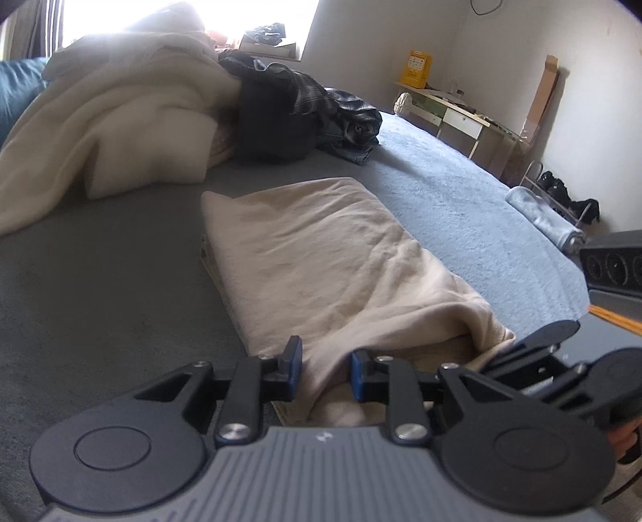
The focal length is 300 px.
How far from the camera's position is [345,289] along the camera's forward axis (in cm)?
21.3

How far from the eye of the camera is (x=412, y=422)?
0.209 feet

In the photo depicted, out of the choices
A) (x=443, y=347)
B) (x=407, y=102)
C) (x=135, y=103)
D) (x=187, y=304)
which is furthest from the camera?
(x=407, y=102)

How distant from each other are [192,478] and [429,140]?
1.115 metres

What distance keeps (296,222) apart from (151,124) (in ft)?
0.723

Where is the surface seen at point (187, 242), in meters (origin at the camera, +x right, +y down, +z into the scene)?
(-0.125, -0.032, 0.258)

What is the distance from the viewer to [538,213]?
60.8cm

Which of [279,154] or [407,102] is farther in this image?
[407,102]

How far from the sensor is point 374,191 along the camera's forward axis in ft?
1.455

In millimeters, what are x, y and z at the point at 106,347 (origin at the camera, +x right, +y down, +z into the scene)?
(-147, 48, 163)

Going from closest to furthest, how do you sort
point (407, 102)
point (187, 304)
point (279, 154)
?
1. point (187, 304)
2. point (279, 154)
3. point (407, 102)

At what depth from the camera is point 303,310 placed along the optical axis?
0.607ft

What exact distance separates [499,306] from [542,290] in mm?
151

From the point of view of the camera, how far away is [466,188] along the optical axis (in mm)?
613

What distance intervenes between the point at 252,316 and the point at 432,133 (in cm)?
179.1

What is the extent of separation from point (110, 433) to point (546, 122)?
2.069m

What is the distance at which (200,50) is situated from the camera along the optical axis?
0.291 m

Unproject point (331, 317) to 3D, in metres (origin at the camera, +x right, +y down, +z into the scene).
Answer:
(0.005, 0.025, 0.185)

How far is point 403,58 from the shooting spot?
153.9 centimetres

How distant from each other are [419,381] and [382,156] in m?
0.596

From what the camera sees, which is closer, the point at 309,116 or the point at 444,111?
the point at 309,116

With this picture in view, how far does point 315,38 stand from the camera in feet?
4.312

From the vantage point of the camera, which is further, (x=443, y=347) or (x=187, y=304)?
(x=187, y=304)
